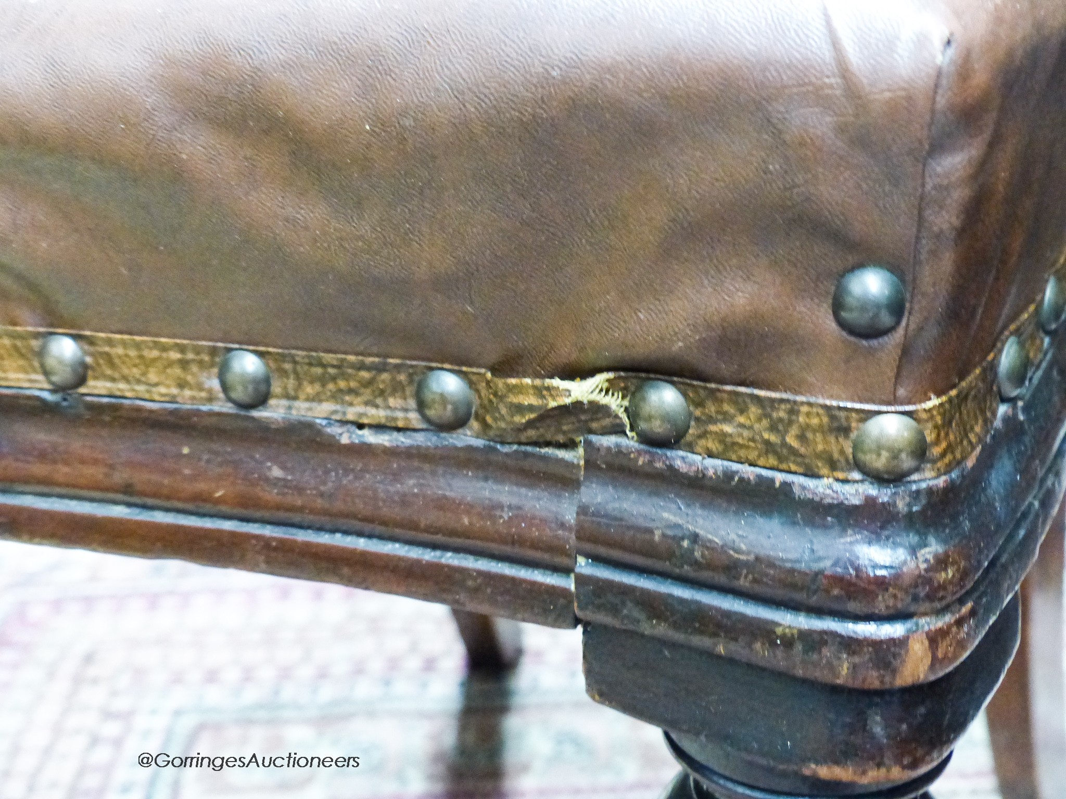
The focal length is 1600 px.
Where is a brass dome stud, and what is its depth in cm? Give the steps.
Location: (889, 447)
Edges: (852, 454), (925, 439)
Size in the image = sqrt((925 - 852)^2 + (454 - 439)^2) = 75 px
Physical size: about 1.1 cm
Distance from the camera = focal length * physical size / size in the image = 1600 * 1.1 / 75 = 23.5 cm
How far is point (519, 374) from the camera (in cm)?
27.5
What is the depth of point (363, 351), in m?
0.286
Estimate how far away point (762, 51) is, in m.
0.235
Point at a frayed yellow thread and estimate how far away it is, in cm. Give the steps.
Location: (595, 395)
Edges: (550, 378), (628, 413)
Size in the image = sqrt((628 - 550)^2 + (413 - 378)^2) = 85 px
Physical size: about 1.4 cm
Distance from the camera = focal length * physical size / size in the image = 1600 * 1.4 / 85 = 26.4 cm
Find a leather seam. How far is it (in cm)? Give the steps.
Location: (921, 212)
Edges: (896, 401), (950, 33)
Size in the image = sqrt((950 - 896)^2 + (401 - 33)^2) = 372 px
Physical size: about 5.3 cm
Distance from the camera = focal length * physical size / size in the image = 1600 * 5.3 / 372 = 22.8 cm
